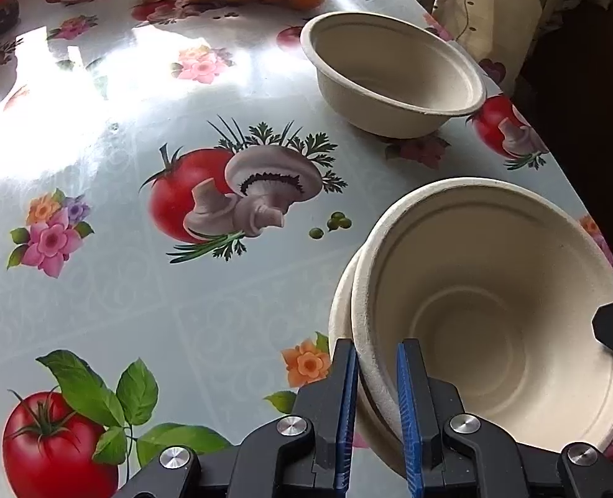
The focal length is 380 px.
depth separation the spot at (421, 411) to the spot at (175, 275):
0.105 meters.
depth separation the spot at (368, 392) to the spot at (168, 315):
0.062 meters.
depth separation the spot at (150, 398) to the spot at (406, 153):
0.097 meters.
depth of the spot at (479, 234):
0.165 meters.
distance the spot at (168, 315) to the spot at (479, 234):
0.153 meters.
